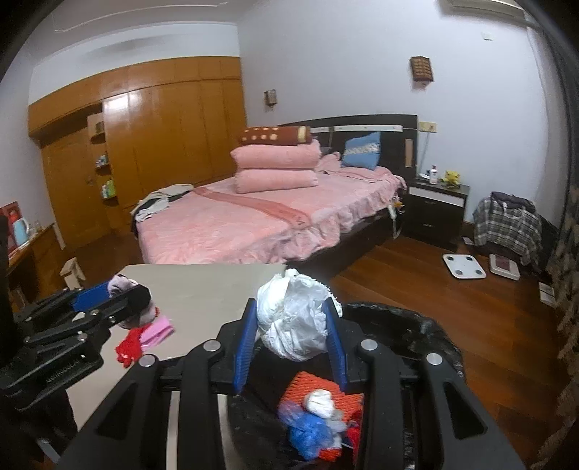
Ranking the spot at pixel [118, 265] and the spot at pixel [226, 304] by distance from the camera, which comes out farther? the spot at pixel [118, 265]
Depth of the spot at pixel [330, 205] from the viewer, in cm? Round it. 121 centimetres
Tell me the distance from the viewpoint to the black-lined bin seen at [427, 325]. [cm] Round it. 29 centimetres
Could you figure out which of the spot at pixel [354, 88] and the crumpled white plastic wad seen at [295, 318] is farther away? the spot at pixel [354, 88]
I want to know how far the spot at pixel [250, 74] is from the camera. [cm] Round it. 284 centimetres
how far between the spot at pixel [305, 432] and the black-lined bin seen at [427, 325]
[cm] Round it. 27 centimetres
in the picture how much farther away the spot at pixel [384, 126] is than the spot at pixel [305, 432]
[cm] Round it. 146 centimetres
